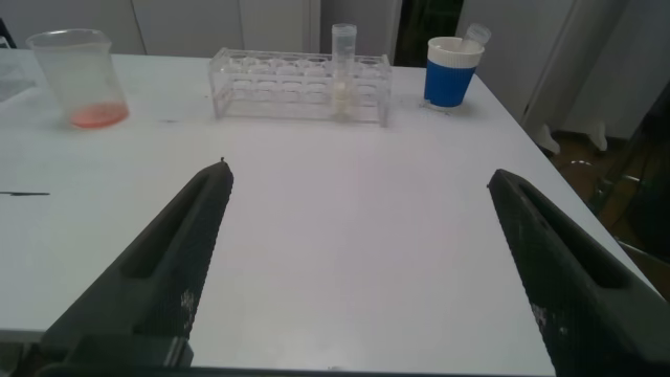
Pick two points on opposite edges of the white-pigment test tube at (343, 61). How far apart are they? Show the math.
Physical size ~ 12.2 cm
Endpoints: (343, 121), (344, 24)
Apparent size = sqrt((344 - 343)**2 + (121 - 24)**2) = 97 px
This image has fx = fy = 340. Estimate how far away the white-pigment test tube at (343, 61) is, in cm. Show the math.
Depth = focal length * physical size / apparent size = 340 * 12.2 / 97 = 42.8 cm
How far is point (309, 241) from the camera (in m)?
0.300
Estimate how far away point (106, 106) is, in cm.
43.4
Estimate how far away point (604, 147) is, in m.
1.708
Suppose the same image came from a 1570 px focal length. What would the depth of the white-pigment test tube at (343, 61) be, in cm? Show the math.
Depth = focal length * physical size / apparent size = 1570 * 12.2 / 97 = 197.5 cm
